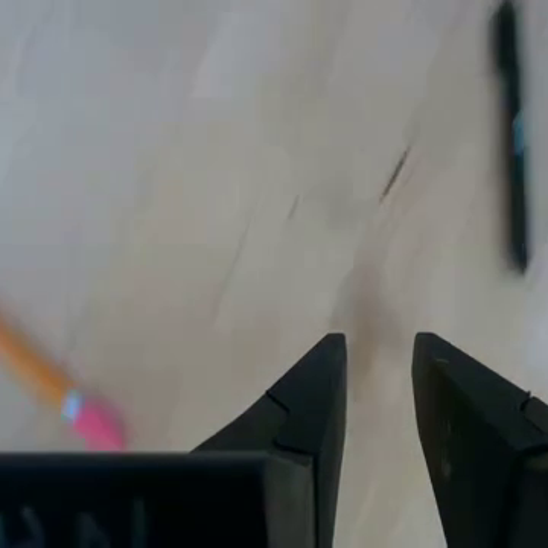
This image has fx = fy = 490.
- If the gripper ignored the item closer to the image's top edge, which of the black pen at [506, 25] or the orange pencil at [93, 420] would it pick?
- The orange pencil.
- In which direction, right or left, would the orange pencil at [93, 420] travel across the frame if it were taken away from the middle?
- Left.
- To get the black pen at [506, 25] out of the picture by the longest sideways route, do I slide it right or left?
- Left.
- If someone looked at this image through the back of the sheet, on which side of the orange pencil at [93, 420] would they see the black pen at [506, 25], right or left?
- Left.
